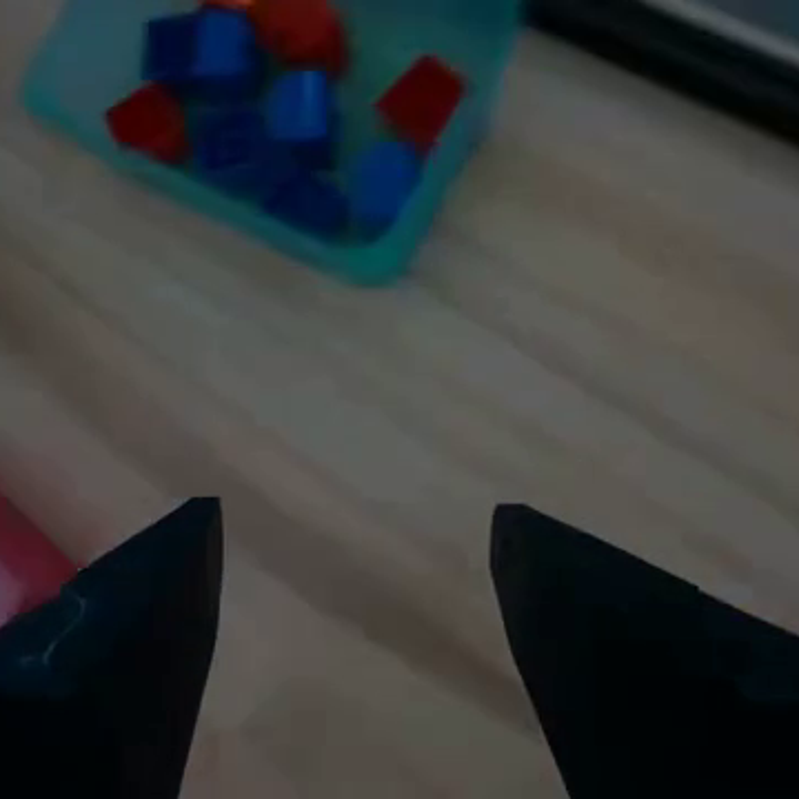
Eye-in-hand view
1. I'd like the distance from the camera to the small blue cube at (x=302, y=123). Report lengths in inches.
About 12.3 in.
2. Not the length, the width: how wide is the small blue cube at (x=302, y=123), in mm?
About 30 mm.
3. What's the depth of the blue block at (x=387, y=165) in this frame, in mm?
About 300 mm.
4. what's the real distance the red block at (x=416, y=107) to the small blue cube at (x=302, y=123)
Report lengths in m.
About 0.049 m.
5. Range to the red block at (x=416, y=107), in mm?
About 310 mm.
